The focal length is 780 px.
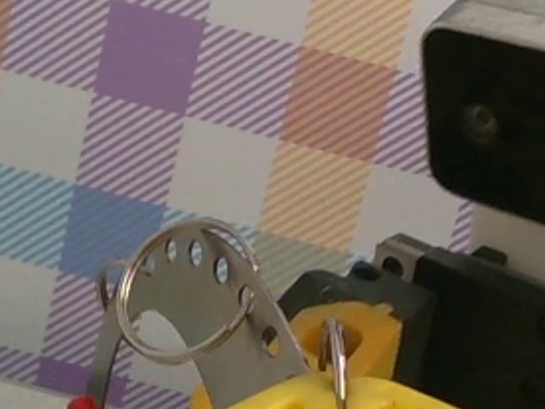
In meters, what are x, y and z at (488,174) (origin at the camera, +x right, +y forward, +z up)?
(0.042, 0.148, 0.006)

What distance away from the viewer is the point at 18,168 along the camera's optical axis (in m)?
0.75

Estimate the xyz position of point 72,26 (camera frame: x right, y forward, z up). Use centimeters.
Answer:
(-18.1, 70.9, 16.2)

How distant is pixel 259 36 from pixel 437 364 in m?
0.55

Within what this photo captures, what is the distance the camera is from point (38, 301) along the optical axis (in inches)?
30.63

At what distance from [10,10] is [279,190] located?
29.4cm

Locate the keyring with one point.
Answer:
[340, 364]

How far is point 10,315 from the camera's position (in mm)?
785

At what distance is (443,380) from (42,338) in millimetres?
669

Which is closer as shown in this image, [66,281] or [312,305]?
[312,305]

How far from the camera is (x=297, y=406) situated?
85 millimetres

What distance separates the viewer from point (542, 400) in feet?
0.53

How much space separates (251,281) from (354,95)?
557mm

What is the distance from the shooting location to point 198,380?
0.78 metres

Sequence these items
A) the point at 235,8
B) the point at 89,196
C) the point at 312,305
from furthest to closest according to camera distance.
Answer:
the point at 89,196
the point at 235,8
the point at 312,305

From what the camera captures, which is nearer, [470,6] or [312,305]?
[470,6]

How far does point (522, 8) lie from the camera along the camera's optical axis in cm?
13.3

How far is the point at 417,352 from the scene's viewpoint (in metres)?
0.17
